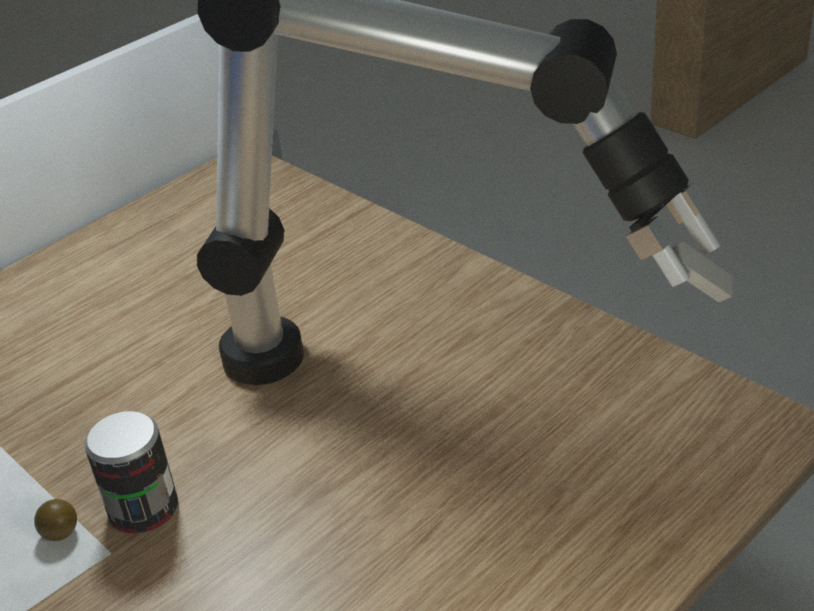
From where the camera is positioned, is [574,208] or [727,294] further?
[574,208]

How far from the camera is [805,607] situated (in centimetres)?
190.3

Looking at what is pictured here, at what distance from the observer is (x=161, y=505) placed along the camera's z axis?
1195 mm

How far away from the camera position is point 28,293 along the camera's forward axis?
1566 mm

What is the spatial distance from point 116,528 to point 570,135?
2.22 m

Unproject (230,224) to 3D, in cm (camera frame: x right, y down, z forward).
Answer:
(-19.1, -8.7, 126.1)

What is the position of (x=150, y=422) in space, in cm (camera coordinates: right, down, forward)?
(-25.8, 11.8, 117.6)

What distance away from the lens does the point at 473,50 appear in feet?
3.68

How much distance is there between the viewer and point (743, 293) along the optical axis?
257.1cm

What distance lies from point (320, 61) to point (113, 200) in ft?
6.71

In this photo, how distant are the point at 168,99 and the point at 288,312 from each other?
1.445 feet

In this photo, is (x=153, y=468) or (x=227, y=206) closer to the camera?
(x=153, y=468)

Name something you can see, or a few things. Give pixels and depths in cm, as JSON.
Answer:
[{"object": "block", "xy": [704, 273], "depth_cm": 116.9}, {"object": "ball", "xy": [56, 519], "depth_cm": 117.9}]

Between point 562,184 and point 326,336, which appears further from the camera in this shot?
point 562,184

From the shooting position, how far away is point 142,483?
3.817 feet

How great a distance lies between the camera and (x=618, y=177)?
3.756 ft

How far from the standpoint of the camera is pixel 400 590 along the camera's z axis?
112.1 centimetres

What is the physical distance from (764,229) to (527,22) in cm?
133.8
